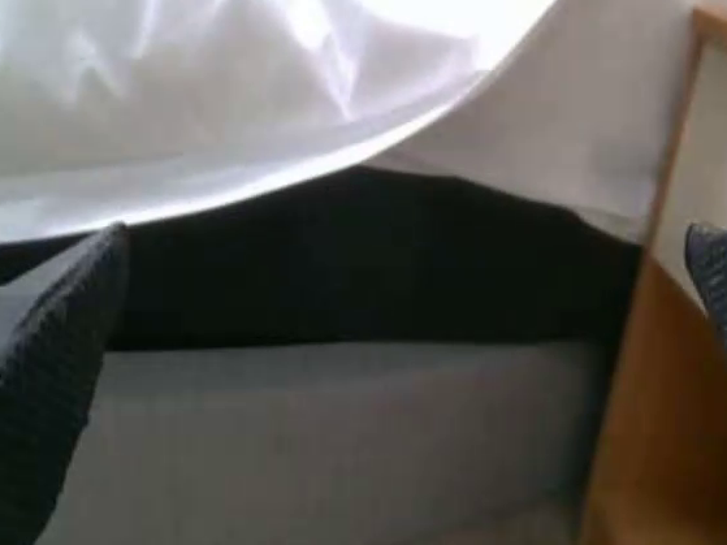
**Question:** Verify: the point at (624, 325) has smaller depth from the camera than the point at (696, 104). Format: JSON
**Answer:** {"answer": false}

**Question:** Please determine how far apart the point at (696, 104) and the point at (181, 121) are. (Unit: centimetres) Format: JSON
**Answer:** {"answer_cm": 38.5}

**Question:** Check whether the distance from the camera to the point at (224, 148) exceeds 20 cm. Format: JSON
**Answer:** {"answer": true}

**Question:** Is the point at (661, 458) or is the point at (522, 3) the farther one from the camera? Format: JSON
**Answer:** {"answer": "point at (661, 458)"}

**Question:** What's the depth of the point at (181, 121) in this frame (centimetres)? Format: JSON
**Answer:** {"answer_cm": 35.9}

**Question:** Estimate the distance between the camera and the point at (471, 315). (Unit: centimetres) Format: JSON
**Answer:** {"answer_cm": 55.1}

